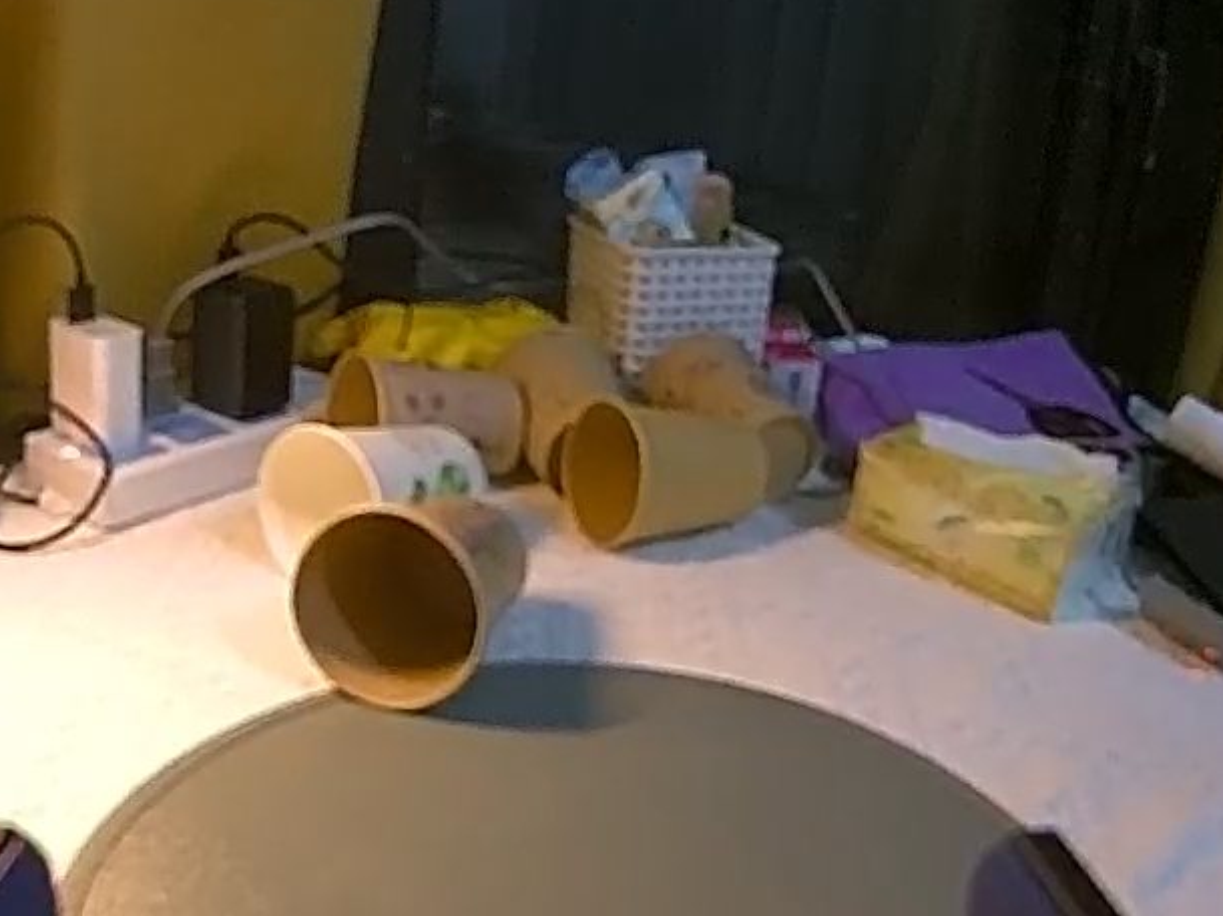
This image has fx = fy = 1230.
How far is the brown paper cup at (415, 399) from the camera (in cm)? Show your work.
Actual size ≈ 10.1 cm
Opposite edges: (329, 373), (524, 432)
Size in pixels = sqrt((524 - 329)^2 + (432 - 373)^2) = 204 px
Distance from the camera = focal length * actual size / size in pixels = 1230 * 10.1 / 204 = 60.9 cm
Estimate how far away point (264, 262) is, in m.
0.64
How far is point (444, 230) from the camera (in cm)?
76.5
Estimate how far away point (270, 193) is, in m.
0.62
